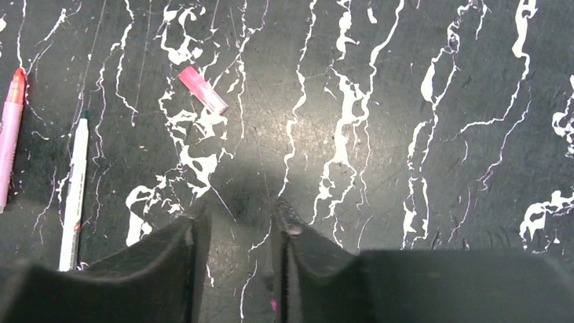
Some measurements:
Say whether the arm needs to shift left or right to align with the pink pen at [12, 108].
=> left
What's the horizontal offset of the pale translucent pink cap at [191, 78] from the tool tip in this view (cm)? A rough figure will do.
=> 4 centimeters to the left
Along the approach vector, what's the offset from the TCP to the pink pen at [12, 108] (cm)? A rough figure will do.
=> 10 centimeters
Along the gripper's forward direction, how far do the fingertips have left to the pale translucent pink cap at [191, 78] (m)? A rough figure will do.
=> 0.12 meters
